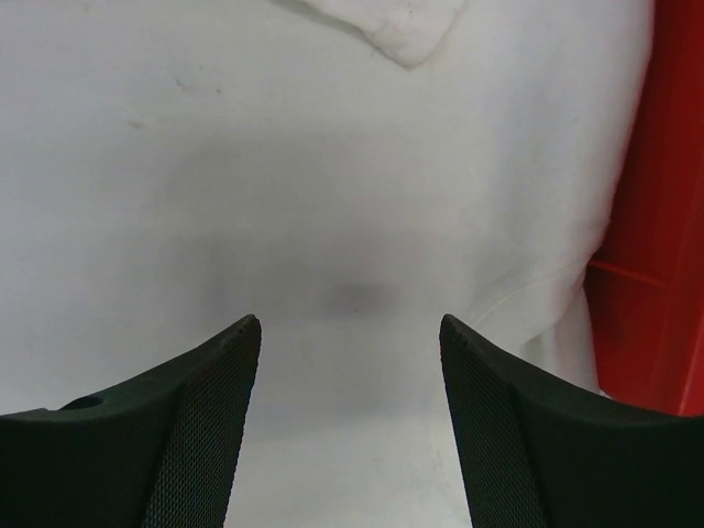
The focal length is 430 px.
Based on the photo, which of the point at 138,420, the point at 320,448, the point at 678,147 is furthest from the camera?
the point at 320,448

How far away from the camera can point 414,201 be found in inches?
7.53

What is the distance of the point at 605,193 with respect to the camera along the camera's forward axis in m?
0.176

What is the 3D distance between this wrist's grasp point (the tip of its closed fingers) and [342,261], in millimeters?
49

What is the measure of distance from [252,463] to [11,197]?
0.154m

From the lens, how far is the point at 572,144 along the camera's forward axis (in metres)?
0.174

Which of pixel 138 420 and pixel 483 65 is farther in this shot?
pixel 483 65

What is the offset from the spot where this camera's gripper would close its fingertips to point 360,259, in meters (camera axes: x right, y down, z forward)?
(0.005, -0.023, 0.044)

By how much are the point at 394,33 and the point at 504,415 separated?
15.1cm

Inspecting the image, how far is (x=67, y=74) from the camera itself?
16.0cm

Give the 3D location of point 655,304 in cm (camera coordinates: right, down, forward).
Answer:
(11.4, 1.3, 16.1)

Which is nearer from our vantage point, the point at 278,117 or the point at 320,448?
the point at 278,117

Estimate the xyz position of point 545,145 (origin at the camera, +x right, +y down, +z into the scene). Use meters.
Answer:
(0.087, -0.056, 0.194)

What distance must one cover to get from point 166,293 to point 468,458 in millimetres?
137

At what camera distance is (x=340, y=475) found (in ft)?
0.712

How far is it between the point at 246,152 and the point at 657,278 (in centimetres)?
16.7

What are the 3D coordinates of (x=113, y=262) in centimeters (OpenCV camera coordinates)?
(-9.9, -0.3, 17.8)

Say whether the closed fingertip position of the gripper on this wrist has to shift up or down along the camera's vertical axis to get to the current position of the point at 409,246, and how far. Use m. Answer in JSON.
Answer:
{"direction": "up", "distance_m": 0.029}

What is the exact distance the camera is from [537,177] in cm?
19.7

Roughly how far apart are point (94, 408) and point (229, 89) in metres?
0.138

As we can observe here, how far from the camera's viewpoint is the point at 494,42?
0.595 ft

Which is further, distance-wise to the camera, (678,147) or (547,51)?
(547,51)

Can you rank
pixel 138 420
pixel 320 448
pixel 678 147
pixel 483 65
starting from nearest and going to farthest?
pixel 138 420 → pixel 678 147 → pixel 483 65 → pixel 320 448

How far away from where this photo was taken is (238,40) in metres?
0.167

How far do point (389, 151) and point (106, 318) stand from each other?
0.140 meters

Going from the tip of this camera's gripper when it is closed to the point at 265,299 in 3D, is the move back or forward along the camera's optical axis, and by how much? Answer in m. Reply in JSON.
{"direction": "forward", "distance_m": 0.042}

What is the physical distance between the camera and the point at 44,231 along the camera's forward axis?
17.1 cm
